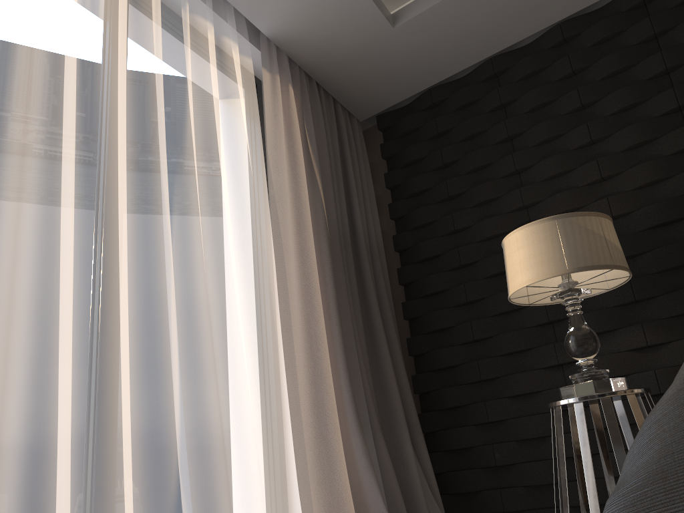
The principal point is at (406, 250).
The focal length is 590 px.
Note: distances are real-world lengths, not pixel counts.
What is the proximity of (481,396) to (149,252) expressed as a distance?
1731mm

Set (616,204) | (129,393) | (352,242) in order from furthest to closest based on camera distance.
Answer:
(352,242)
(616,204)
(129,393)

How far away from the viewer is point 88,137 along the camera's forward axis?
1780mm

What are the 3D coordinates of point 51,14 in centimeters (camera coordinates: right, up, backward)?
(-106, 70, -175)

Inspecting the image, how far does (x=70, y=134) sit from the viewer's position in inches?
64.9

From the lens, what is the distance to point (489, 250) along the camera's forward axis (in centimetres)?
303

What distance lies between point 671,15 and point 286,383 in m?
2.40

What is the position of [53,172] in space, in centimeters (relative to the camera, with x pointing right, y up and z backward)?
(-96, 21, -159)

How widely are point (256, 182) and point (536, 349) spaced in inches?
58.6

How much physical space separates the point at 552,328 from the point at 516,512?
2.80ft

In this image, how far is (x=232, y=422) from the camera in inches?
80.0

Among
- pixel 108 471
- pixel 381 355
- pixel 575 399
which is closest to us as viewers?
pixel 108 471

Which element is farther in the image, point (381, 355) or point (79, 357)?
point (381, 355)

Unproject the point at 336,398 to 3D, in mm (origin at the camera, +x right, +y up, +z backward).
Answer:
(-302, -634, -2521)

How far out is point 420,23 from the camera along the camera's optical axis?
2922 mm

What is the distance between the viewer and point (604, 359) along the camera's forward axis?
2.57 metres

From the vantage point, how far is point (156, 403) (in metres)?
1.73

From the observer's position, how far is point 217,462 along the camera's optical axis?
6.17 ft

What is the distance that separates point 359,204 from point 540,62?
4.04 feet

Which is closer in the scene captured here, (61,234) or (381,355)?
(61,234)

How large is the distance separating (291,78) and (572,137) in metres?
1.47

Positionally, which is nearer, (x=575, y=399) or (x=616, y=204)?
(x=575, y=399)

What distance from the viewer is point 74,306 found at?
1630 mm
